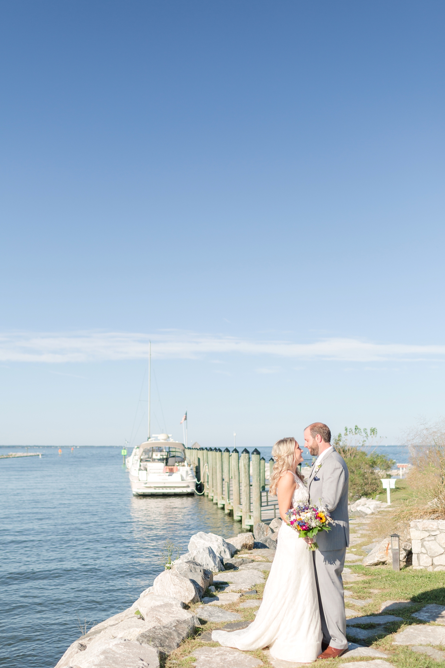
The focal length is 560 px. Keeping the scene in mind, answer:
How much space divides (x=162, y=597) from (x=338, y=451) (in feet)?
51.1

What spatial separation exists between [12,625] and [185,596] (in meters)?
5.87

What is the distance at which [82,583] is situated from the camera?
44.2ft

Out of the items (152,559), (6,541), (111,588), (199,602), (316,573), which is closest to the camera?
(316,573)

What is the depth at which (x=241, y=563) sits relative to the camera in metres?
9.86

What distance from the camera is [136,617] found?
22.0 feet

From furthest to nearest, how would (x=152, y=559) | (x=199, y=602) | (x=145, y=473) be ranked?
(x=145, y=473) → (x=152, y=559) → (x=199, y=602)

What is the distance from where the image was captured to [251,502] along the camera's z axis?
20862mm

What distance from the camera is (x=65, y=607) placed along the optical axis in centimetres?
1169

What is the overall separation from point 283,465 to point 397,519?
6460 millimetres

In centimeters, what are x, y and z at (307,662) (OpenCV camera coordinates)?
(73, 283, 482)

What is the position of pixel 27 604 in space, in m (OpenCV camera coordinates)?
(-4.23, 5.90, 12.13)

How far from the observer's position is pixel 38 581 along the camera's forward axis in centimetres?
1403

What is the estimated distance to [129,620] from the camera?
673 centimetres

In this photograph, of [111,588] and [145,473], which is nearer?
[111,588]

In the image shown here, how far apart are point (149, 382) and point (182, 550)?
29886 mm

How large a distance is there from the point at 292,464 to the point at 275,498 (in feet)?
69.9

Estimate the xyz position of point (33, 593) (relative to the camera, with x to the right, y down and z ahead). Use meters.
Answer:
(-4.41, 6.06, 13.00)

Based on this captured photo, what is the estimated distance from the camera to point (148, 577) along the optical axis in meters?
13.5

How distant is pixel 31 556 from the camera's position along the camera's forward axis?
1722 cm

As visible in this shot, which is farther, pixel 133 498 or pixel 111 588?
pixel 133 498

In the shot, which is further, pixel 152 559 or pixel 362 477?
pixel 362 477

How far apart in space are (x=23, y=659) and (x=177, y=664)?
570cm
